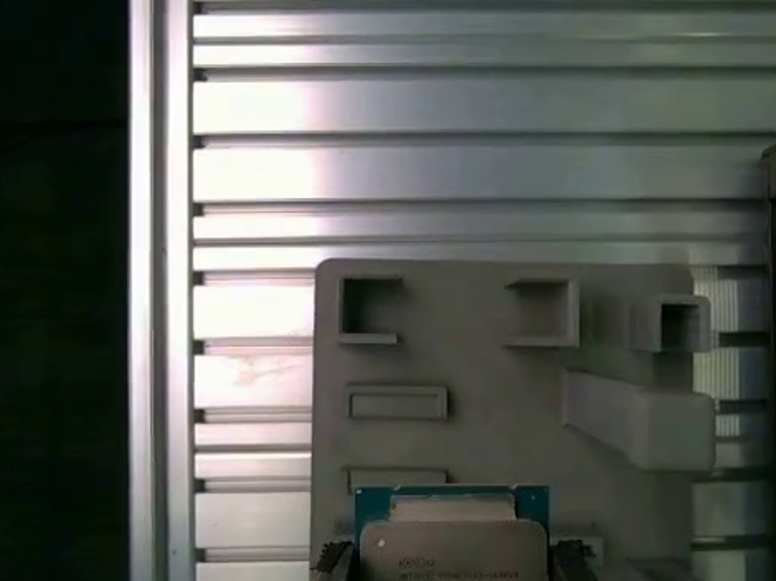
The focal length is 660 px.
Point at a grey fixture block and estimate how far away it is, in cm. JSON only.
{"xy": [662, 428], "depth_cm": 23.3}
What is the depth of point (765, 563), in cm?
37.8
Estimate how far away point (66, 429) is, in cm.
118.9
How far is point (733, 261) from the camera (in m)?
0.383
